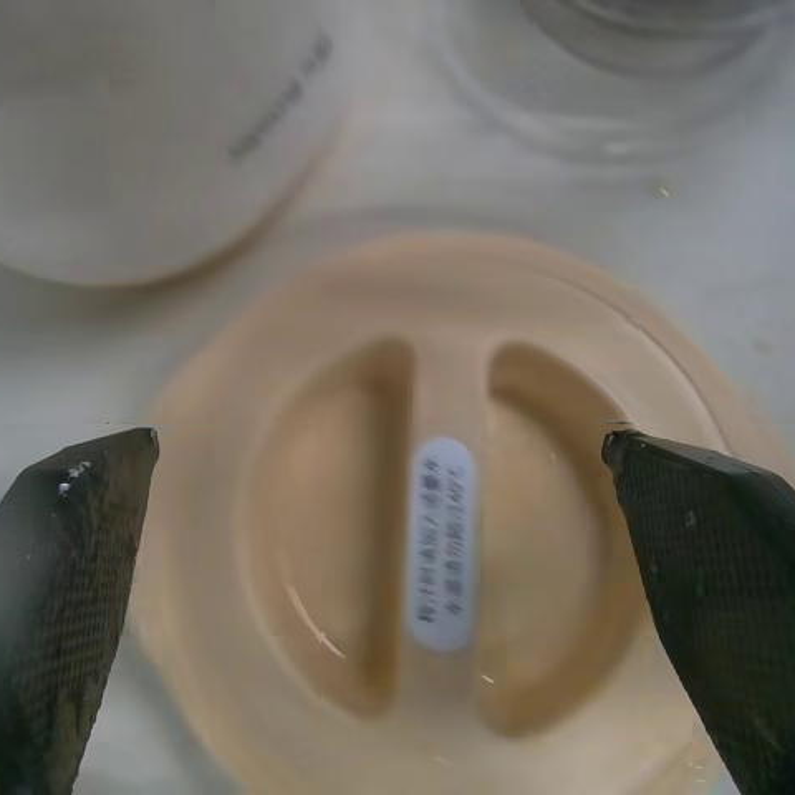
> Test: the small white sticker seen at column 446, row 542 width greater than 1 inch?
no
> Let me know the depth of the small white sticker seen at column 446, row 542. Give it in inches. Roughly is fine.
5 inches
